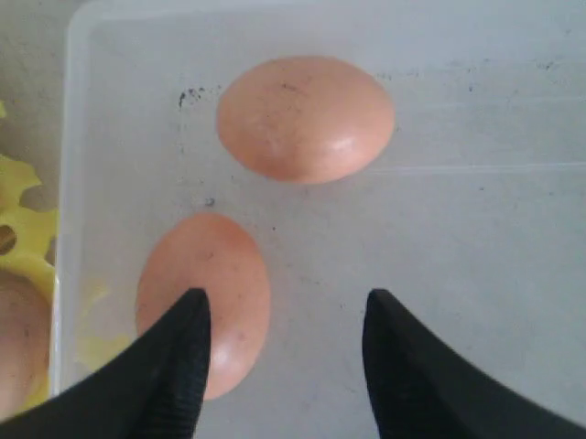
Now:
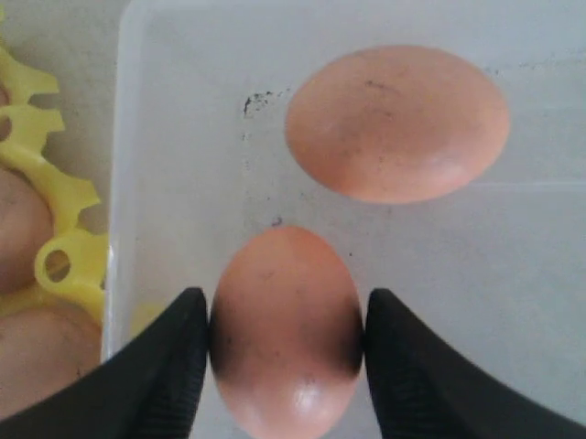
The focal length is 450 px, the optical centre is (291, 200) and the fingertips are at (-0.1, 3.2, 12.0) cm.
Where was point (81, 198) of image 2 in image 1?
[24, 179]
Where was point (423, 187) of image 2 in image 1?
[330, 170]
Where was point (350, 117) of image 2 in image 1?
[269, 113]
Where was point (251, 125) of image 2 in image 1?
[186, 117]
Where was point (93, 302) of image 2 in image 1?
[38, 272]
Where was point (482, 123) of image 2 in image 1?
[373, 120]
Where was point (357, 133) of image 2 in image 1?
[276, 126]
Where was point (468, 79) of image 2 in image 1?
[361, 85]
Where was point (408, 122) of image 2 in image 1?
[316, 118]
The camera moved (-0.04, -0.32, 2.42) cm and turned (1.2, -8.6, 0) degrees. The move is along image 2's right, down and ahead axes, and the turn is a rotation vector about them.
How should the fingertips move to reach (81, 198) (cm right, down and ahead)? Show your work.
Same point in image 1: (24, 179)
Lens distortion: small
Without the rotation = (24, 179) rotated by (-1.2, 8.6, 0) degrees = (109, 190)
Disparity in x = 109 - 81 = 28 px
Pixels from centre = 109 - 291 = -182 px
Depth = (focal length * move right - pixels from centre * move ahead) / disparity = (450 * (-0.04) - (-182) * 2.42) / 28 = (-18 - (-440.44)) / 28 = 422.44 / 28 = 15.1 cm
Right of the camera = (x - centre x) * depth / focal length = (81 - 291) * 15.1 / 450 = -7.0 cm
Down from the camera = (y - centre y) * depth / focal length = (198 - 200) * 15.1 / 450 = -0.1 cm
Offset = (right, down, depth) - fingertips = (-7.0, -0.1, 15.1) - (-0.1, 3.2, 12.0) = (-6.9, -3.3, 3.1) cm
Between the fingers? no
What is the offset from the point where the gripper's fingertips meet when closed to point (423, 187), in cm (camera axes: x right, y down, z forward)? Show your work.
Same point in image 1: (330, 170)
Lens distortion: small
Without the rotation = (330, 170) rotated by (-1.2, 8.6, 0) degrees = (399, 179)
Disparity in x = 399 - 423 = -24 px
Pixels from centre = 399 - 291 = 108 px
Depth = (focal length * move right - pixels from centre * move ahead) / disparity = (450 * (-0.04) - 108 * 2.42) / (-24) = (-18 - 261.36) / (-24) = -279.36 / (-24) = 11.6 cm
Right of the camera = (x - centre x) * depth / focal length = (423 - 291) * 11.6 / 450 = 3.4 cm
Down from the camera = (y - centre y) * depth / focal length = (187 - 200) * 11.6 / 450 = -0.3 cm
Offset = (right, down, depth) - fingertips = (3.4, -0.3, 11.6) - (-0.1, 3.2, 12.0) = (3.5, -3.5, -0.4) cm
Between the fingers? no
